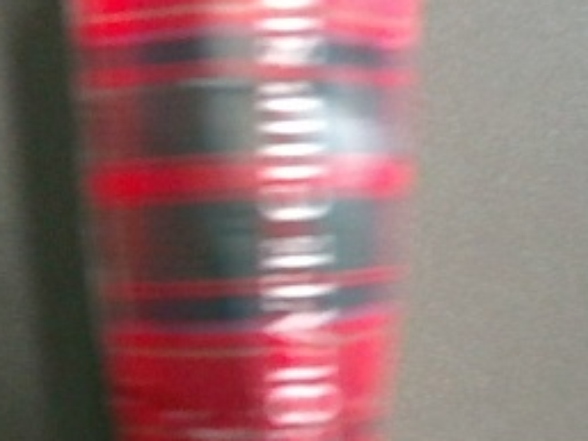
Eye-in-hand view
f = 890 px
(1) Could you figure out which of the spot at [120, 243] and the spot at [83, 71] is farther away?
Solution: the spot at [83, 71]
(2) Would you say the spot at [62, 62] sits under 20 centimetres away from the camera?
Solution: yes
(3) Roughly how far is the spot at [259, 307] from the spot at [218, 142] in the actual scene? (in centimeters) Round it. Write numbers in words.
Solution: two centimetres
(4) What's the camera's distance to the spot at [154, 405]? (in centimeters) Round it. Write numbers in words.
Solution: ten centimetres
